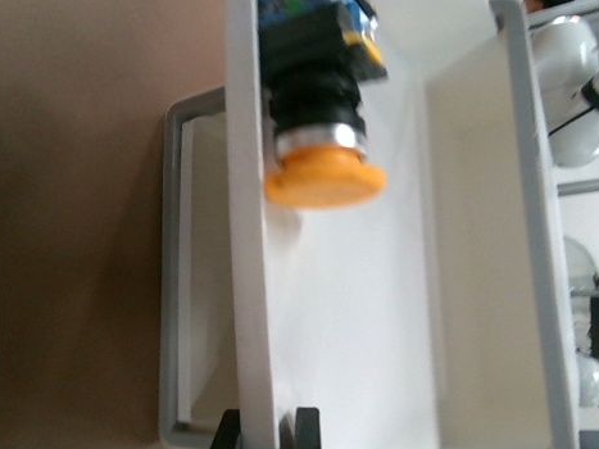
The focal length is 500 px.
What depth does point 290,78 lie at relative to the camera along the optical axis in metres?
0.185

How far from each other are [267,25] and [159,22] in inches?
12.12

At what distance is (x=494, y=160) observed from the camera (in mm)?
324

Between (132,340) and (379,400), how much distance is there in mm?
205

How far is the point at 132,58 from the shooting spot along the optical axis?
41.5cm

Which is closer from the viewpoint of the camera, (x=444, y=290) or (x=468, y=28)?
(x=468, y=28)

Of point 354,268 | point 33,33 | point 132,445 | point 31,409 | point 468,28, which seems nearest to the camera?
point 354,268

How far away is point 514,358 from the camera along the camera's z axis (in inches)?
11.71

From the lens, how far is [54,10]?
13.85 inches

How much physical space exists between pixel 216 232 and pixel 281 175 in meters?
0.249

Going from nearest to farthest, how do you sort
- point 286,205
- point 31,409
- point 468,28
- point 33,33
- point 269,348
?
point 269,348, point 286,205, point 31,409, point 468,28, point 33,33

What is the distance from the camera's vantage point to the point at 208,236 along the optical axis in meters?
0.420

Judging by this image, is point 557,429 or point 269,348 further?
point 557,429

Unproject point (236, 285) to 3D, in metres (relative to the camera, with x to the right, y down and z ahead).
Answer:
(-0.019, 0.019, 0.151)

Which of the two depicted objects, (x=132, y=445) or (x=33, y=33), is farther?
(x=132, y=445)

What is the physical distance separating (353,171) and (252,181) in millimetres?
41

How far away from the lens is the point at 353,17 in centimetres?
18.7

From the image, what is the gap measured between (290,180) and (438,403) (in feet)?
0.673

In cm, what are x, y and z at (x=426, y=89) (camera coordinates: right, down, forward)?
(9.0, -9.5, 35.5)

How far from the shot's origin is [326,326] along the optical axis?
223 mm

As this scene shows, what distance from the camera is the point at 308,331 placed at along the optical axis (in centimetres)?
21.1

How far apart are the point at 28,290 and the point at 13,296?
0.011 m

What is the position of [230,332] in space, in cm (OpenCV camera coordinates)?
(-5.8, 9.1, 41.1)
